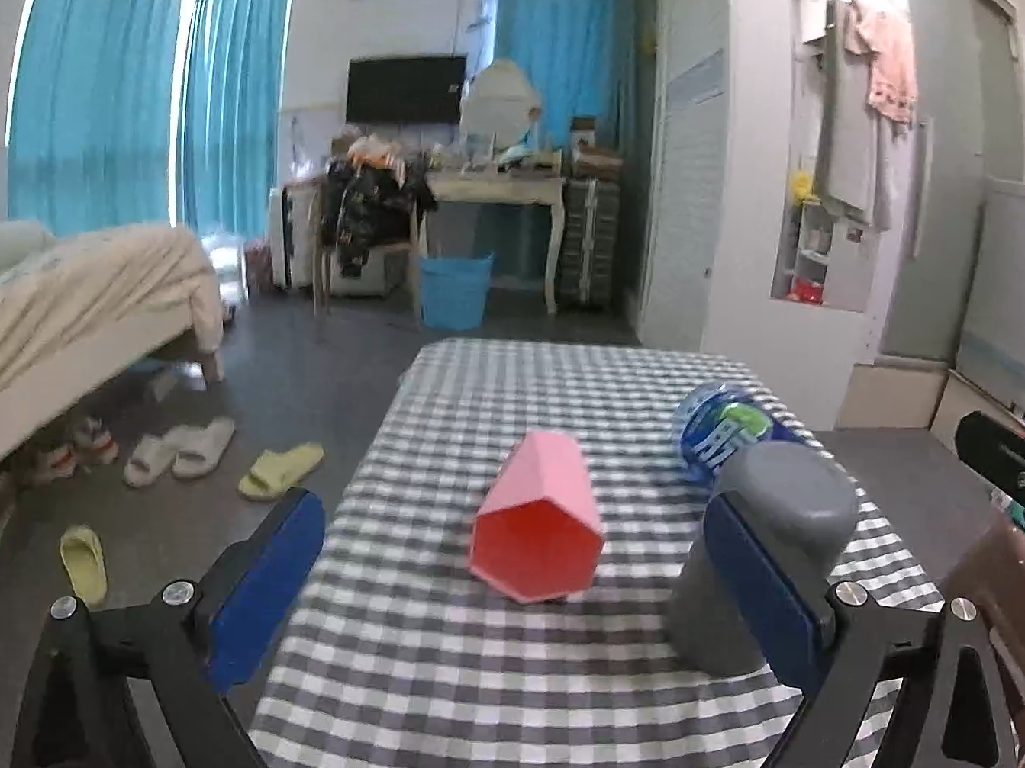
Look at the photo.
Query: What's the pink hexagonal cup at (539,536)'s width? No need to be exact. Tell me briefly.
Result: 2 inches, roughly.
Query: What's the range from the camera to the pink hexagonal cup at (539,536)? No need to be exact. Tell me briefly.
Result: 8 inches from the camera.
